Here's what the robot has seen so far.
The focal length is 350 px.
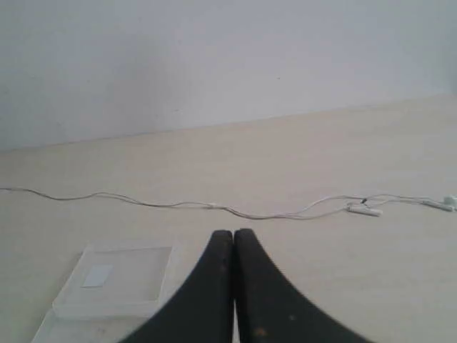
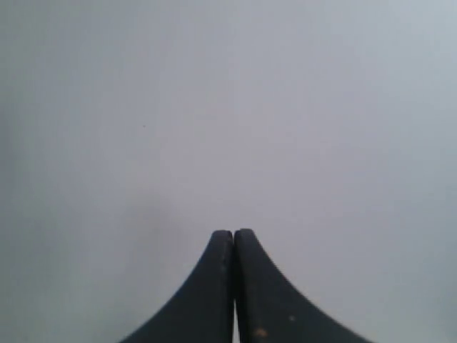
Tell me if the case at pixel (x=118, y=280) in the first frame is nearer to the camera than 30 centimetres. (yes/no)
no

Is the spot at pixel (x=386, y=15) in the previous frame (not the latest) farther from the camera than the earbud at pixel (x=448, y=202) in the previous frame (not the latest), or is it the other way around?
the spot at pixel (x=386, y=15) in the previous frame (not the latest)

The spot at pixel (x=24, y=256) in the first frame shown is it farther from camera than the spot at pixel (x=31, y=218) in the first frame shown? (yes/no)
no

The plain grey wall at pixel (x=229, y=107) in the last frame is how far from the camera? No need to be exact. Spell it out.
seventy-one centimetres

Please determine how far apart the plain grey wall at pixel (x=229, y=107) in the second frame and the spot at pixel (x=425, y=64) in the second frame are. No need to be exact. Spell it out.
thirty-nine centimetres

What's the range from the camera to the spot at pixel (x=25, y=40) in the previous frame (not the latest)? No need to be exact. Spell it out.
sixty-four centimetres

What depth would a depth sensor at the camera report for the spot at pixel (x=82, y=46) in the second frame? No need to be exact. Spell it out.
seventy-two centimetres

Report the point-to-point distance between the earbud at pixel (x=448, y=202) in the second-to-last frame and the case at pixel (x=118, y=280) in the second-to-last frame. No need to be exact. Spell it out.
thirty-nine centimetres

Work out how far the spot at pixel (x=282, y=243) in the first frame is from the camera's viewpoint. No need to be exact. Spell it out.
forty centimetres

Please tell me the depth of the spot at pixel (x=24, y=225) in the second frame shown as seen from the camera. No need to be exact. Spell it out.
seventy-four centimetres

